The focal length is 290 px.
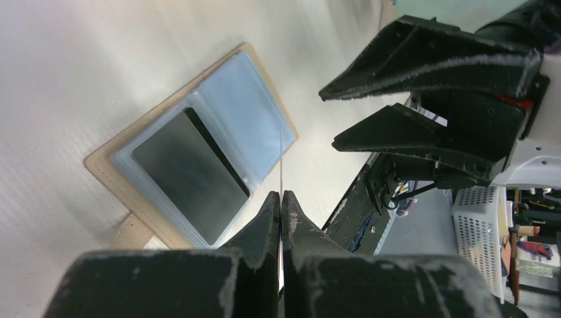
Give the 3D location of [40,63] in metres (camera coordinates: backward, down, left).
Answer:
(-0.147, -0.050, 0.127)

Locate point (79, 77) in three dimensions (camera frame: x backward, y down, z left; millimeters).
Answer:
(-159, -46, 115)

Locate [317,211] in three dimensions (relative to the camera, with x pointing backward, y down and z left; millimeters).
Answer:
(-325, 58, -37)

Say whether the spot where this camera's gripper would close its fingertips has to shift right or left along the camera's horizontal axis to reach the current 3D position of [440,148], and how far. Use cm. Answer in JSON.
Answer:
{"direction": "right", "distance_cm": 12.0}

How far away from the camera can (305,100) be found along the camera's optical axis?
0.312 m

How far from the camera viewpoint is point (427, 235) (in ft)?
2.014

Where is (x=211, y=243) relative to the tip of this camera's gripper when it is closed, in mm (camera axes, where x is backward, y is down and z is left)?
(-54, 41, 51)

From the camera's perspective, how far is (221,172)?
0.213 m

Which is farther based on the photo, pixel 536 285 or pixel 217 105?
pixel 536 285

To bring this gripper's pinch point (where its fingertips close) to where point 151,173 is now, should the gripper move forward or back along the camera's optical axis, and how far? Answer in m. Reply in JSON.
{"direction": "forward", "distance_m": 0.024}

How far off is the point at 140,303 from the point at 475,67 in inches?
7.60

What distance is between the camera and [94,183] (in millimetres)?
163

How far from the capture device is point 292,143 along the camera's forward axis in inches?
11.33

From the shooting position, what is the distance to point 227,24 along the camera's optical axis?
23.6 centimetres

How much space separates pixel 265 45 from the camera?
0.879 feet

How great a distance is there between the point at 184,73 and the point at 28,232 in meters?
0.131

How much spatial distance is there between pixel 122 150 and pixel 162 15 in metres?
0.100

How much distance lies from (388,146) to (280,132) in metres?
0.096

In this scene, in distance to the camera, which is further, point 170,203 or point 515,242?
point 515,242

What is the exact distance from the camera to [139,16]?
0.183m

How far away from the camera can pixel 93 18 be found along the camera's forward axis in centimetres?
16.4

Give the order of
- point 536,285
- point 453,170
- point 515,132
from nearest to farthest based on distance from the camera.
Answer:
point 515,132 → point 453,170 → point 536,285

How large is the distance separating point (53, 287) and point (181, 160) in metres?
0.094

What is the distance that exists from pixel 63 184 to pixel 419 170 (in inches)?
16.82

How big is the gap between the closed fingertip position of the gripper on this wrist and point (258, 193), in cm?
11.0

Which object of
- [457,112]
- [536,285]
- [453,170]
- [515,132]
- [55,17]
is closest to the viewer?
[55,17]

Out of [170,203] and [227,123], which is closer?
[170,203]
